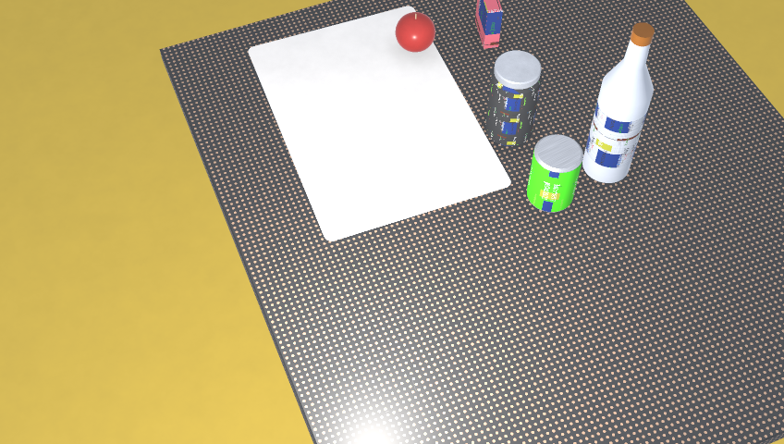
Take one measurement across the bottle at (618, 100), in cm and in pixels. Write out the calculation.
True size: about 7.4 cm
Endpoints: (598, 96), (648, 108)
Apparent size = sqrt((648 - 598)^2 + (108 - 96)^2) = 51 px
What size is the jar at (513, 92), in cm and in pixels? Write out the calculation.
True size: about 16.1 cm
Endpoints: (507, 146), (519, 51)
Apparent size = sqrt((519 - 507)^2 + (146 - 51)^2) = 96 px
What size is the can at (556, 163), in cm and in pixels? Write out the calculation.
True size: about 12.4 cm
Endpoints: (547, 211), (562, 135)
Apparent size = sqrt((562 - 547)^2 + (211 - 135)^2) = 77 px
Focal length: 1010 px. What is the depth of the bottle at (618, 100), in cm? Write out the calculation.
Distance from the camera = focal length * true size / apparent size = 1010 * 7.4 / 51 = 146.5 cm
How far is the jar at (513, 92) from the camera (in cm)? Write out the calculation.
Distance from the camera = focal length * true size / apparent size = 1010 * 16.1 / 96 = 169.4 cm
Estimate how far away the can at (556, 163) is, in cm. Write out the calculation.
Distance from the camera = focal length * true size / apparent size = 1010 * 12.4 / 77 = 162.6 cm
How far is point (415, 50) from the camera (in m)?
1.770
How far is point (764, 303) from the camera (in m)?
1.501
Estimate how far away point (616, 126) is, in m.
1.518
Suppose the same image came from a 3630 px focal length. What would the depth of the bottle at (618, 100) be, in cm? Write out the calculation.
Distance from the camera = focal length * true size / apparent size = 3630 * 7.4 / 51 = 526.7 cm
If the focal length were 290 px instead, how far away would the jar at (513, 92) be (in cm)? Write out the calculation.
Distance from the camera = focal length * true size / apparent size = 290 * 16.1 / 96 = 48.6 cm
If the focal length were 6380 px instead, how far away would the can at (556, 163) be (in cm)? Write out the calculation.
Distance from the camera = focal length * true size / apparent size = 6380 * 12.4 / 77 = 1027.4 cm
